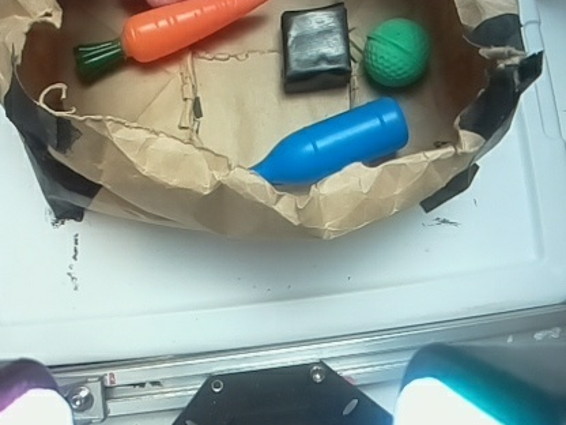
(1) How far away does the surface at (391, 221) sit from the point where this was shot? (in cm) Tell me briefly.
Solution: The z-distance from the camera to the surface at (391, 221) is 30.3cm.
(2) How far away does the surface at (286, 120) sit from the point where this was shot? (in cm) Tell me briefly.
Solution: The z-distance from the camera to the surface at (286, 120) is 30.1cm.
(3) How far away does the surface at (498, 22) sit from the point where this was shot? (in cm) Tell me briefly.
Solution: The z-distance from the camera to the surface at (498, 22) is 19.9cm.
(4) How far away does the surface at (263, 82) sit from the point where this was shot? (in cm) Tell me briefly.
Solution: The z-distance from the camera to the surface at (263, 82) is 30.2cm.
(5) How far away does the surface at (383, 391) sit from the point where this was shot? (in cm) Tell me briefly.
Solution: The z-distance from the camera to the surface at (383, 391) is 29.1cm.
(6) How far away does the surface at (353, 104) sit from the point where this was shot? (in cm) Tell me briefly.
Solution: The z-distance from the camera to the surface at (353, 104) is 30.5cm.
